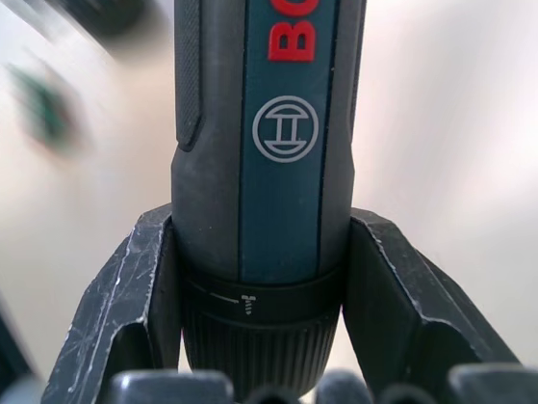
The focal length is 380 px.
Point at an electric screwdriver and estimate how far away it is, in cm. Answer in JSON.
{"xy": [269, 13], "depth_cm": 6.0}
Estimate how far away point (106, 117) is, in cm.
24.1
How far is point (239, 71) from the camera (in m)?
0.06
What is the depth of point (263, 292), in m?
0.07
